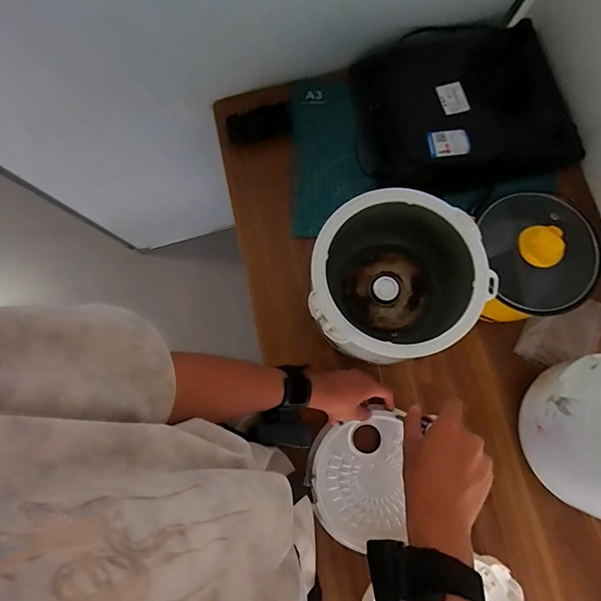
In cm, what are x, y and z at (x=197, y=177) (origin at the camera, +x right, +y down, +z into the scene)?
(-29.3, -35.0, 112.5)

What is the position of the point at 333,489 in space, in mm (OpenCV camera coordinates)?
(47, 271, 570)

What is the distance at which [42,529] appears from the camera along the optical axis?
182 millimetres

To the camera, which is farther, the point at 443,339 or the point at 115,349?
the point at 443,339

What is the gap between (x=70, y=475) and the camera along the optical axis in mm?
228

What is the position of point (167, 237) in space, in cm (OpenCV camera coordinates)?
(-46.7, -22.2, 139.2)

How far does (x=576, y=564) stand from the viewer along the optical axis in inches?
22.43

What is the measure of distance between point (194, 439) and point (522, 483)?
535 mm

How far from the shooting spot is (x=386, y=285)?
555 mm

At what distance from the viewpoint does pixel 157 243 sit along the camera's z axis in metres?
1.407

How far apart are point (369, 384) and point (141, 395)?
0.311 m

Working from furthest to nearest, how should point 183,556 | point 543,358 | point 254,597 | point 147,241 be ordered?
point 147,241 → point 543,358 → point 254,597 → point 183,556

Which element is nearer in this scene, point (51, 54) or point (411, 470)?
point (411, 470)

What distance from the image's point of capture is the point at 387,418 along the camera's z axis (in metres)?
0.587

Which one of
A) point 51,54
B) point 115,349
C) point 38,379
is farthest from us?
point 51,54

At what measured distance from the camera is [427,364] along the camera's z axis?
0.622m

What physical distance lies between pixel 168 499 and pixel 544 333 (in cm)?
59.5

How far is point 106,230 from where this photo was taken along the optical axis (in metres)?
1.231

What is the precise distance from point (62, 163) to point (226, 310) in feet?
2.801

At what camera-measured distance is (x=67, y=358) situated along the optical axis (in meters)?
0.278

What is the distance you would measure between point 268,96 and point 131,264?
90.0 cm

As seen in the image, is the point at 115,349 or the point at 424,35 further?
the point at 424,35

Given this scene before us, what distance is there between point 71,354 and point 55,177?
2.985 feet
